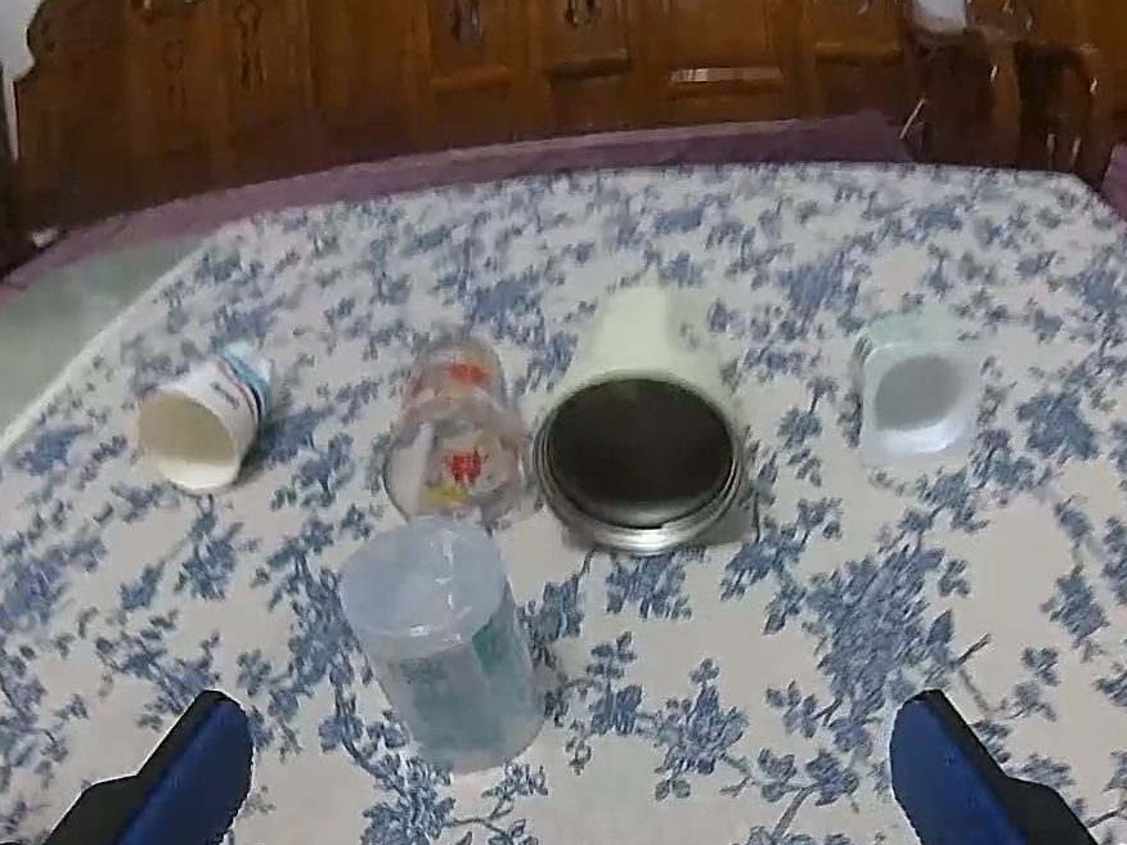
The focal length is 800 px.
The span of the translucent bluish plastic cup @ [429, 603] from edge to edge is 5.0 centimetres.
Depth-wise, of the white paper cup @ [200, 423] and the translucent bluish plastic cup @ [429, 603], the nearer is the translucent bluish plastic cup.
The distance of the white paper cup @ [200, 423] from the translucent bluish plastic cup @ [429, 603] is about 26.3 centimetres.
